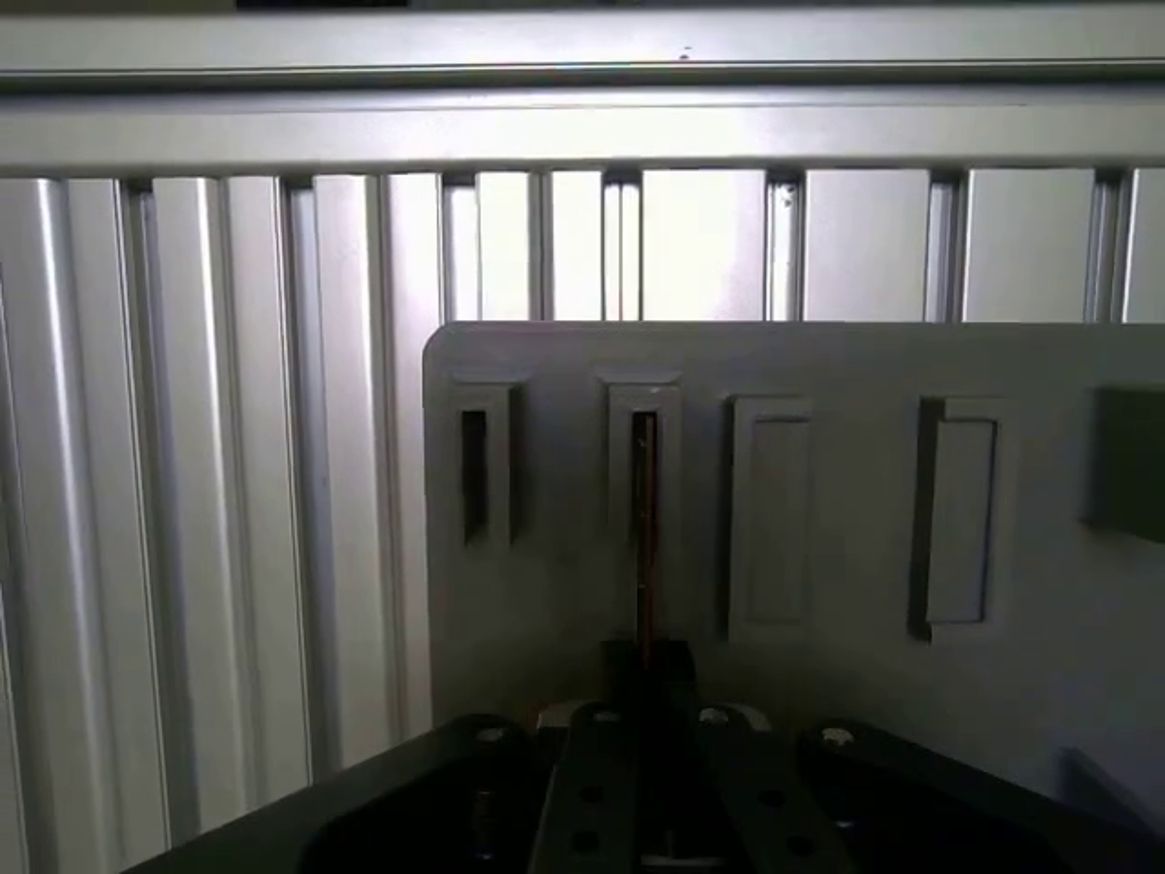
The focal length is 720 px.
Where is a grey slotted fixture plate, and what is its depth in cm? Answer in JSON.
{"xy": [880, 556], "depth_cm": 17.2}
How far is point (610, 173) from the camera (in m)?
0.174
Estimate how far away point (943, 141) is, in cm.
17.0
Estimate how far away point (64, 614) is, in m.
0.186
